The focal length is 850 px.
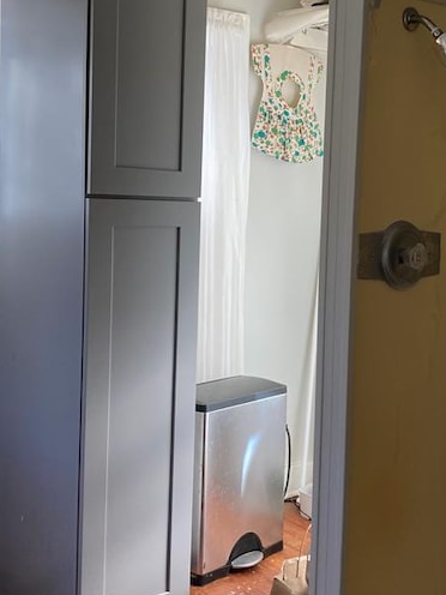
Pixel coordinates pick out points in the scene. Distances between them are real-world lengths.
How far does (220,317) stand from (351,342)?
1.35m

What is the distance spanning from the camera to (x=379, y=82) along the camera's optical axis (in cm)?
208

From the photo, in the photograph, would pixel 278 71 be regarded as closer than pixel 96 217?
No

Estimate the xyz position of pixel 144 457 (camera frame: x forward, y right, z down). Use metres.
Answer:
(2.47, -0.23, 0.46)

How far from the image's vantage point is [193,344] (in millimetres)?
2550

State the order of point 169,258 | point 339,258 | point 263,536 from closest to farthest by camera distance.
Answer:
point 339,258
point 169,258
point 263,536

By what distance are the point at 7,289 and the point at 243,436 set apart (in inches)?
39.3

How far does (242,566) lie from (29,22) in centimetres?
198

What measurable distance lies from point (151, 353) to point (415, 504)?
831 mm

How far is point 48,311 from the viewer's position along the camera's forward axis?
7.97 ft

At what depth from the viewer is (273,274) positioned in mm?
3671

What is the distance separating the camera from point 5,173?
2631mm

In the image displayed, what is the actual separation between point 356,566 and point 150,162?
1208mm

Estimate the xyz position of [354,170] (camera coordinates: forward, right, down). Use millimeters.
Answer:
(2046, 319, -307)

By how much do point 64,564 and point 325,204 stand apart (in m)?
1.22

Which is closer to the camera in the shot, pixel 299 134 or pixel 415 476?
pixel 415 476

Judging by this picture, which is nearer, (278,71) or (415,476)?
(415,476)

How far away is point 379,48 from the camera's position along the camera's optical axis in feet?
6.77

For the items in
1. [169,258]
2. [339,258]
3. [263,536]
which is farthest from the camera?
[263,536]

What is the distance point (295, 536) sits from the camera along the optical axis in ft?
11.2

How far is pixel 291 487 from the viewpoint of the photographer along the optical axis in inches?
150

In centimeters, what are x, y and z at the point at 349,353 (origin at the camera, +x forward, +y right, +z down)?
(209, 31, 14)

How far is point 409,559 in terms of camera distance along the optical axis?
91.0 inches
